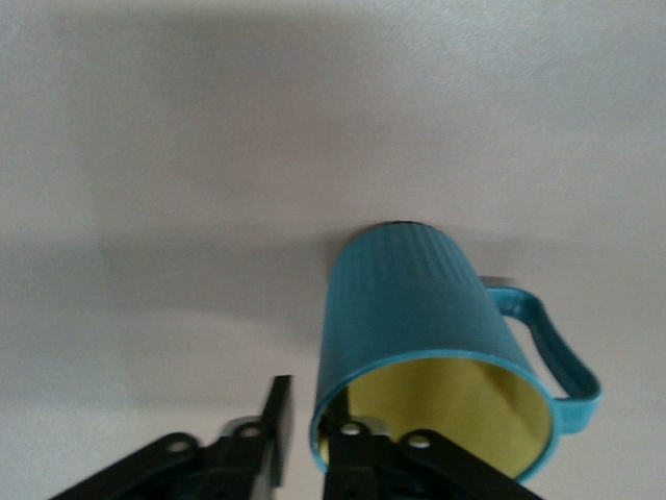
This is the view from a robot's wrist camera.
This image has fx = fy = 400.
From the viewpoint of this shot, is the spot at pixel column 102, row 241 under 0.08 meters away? no
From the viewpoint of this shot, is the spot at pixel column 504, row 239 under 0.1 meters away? no
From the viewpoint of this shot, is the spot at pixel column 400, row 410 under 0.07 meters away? no
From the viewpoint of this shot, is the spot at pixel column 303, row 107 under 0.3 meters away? yes
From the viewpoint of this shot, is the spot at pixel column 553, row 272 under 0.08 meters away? no
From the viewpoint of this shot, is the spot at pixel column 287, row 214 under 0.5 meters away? yes
